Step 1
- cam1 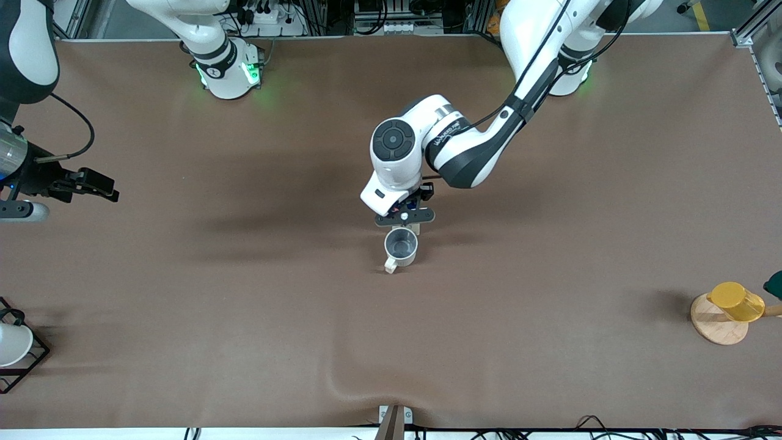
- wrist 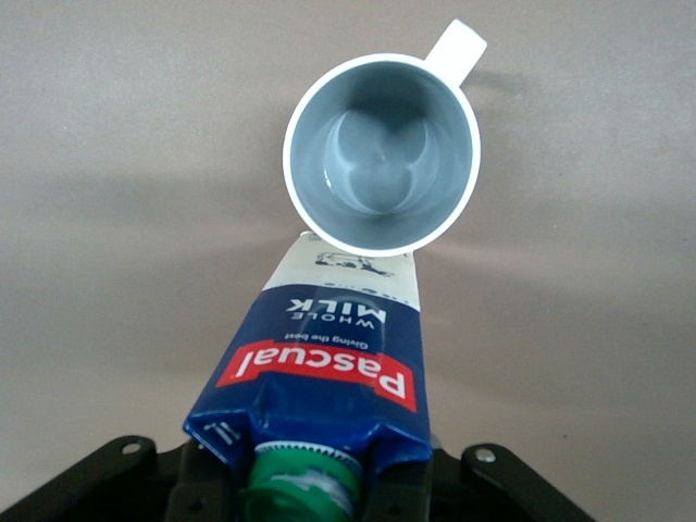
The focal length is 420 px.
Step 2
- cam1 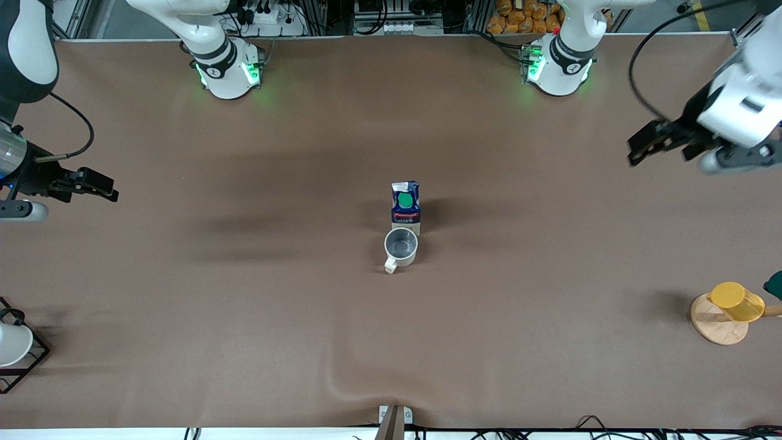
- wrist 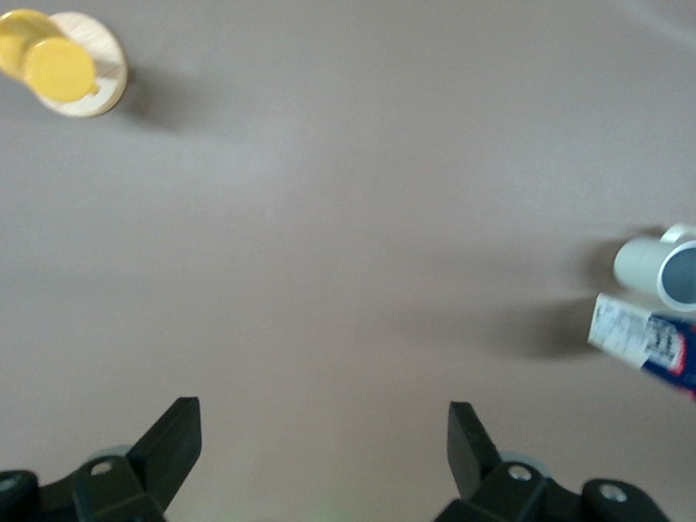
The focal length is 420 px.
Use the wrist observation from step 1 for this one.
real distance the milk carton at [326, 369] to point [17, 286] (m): 0.309
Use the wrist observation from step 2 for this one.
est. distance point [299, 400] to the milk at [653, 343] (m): 0.481
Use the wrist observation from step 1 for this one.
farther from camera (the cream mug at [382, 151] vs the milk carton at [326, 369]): cream mug
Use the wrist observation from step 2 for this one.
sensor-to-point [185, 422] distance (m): 0.138
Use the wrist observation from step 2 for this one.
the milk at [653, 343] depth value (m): 0.512
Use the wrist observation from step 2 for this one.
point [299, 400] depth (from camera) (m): 0.644
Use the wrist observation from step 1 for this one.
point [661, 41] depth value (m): 0.237
